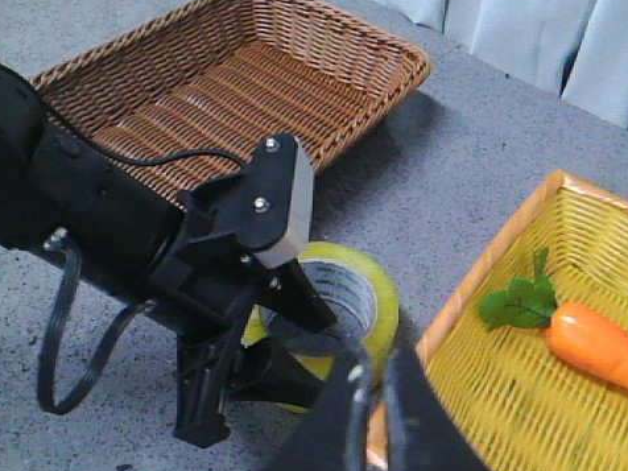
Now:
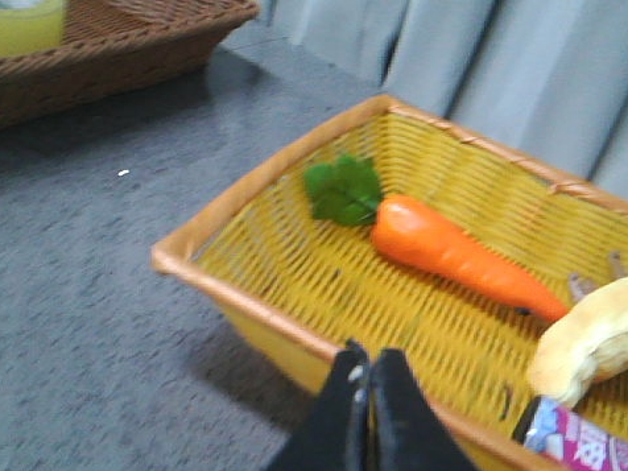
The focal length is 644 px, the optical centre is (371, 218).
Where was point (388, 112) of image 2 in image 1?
[562, 190]
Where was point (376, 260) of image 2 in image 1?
[551, 361]
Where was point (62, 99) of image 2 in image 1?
hidden
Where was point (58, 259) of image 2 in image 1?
hidden
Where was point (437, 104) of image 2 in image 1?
[622, 115]
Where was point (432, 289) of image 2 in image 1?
[605, 391]
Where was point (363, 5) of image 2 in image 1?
[538, 24]
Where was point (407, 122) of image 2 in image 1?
[582, 199]
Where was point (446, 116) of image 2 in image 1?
out of view
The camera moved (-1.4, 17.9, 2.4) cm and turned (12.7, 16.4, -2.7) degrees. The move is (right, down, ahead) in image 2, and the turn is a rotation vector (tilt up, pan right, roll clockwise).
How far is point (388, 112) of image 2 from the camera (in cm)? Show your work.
In image 1: (562, 190)
Lens distortion: small
With the camera's turn undone = (562, 190) rotated by (-12.7, -16.4, 2.7) degrees = (371, 338)
Parallax in y = 338 - 112 = 226 px
Pixels from centre = 338 - 218 = 120 px
Depth = (focal length × move down - pixels from centre × move ahead) / parallax = (644 × 17.9 - 120 × 2.4) / 226 = (11527.6 - 288) / 226 = 11239.6 / 226 = 49.7 cm
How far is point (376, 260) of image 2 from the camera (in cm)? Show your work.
In image 1: (551, 361)
Lens distortion: small
With the camera's turn undone = (551, 361) rotated by (-12.7, -16.4, 2.7) degrees = (357, 518)
Parallax in y = 518 - 260 = 258 px
Pixels from centre = 518 - 218 = 300 px
Depth = (focal length × move down - pixels from centre × move ahead) / parallax = (644 × 17.9 - 300 × 2.4) / 258 = (11527.6 - 720) / 258 = 10807.6 / 258 = 41.9 cm
